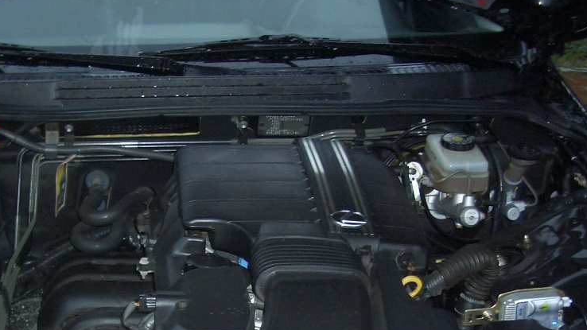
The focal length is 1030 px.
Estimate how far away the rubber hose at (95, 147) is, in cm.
174.0
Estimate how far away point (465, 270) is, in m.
1.48
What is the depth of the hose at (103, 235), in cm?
166.0
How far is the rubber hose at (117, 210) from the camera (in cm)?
169.0
